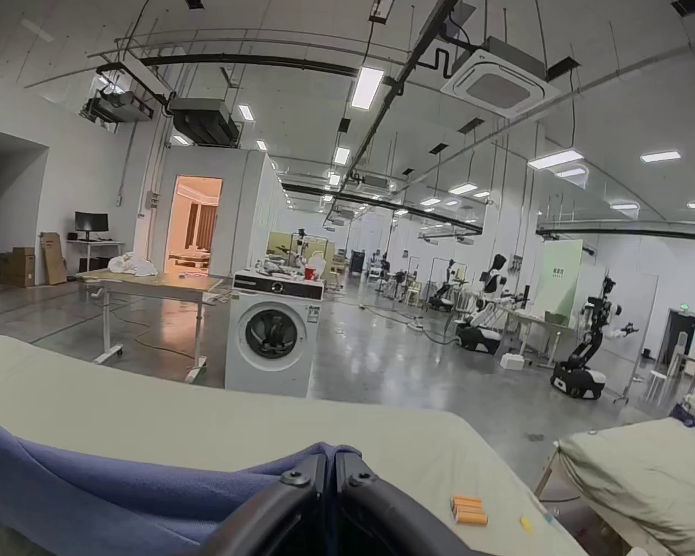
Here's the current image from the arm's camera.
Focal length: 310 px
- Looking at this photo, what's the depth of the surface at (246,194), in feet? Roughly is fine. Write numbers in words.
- Twenty-two feet.
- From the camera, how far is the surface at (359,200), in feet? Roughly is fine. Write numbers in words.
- Twenty-seven feet.
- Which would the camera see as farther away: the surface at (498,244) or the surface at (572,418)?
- The surface at (498,244).
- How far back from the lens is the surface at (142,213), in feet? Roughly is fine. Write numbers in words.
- Nineteen feet.
